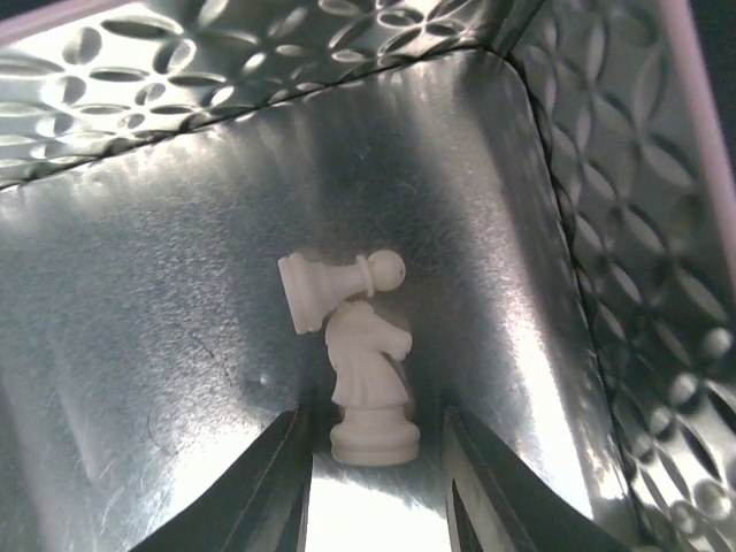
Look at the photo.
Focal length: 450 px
depth reading for the spot at pixel (450, 104) = 3.6 inches.
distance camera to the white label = Can't see any white label.
toppled pawn (x, y) = (334, 288)
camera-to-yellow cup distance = No yellow cup in view.
greater camera distance (the spot at pixel (613, 213), the spot at pixel (92, 418)) = The spot at pixel (92, 418).
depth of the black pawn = Not in this picture.
